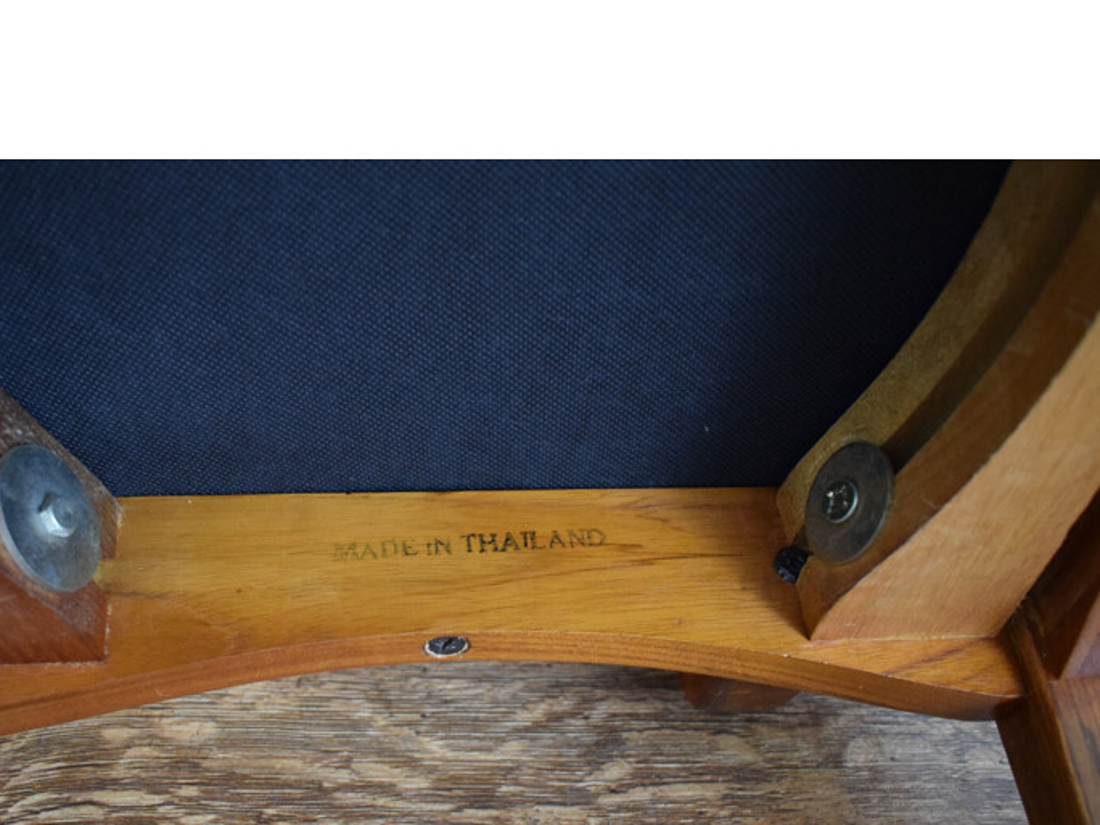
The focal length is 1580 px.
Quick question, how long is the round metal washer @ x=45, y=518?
3.7 cm
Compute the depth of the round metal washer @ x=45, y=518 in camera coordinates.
38.4 cm
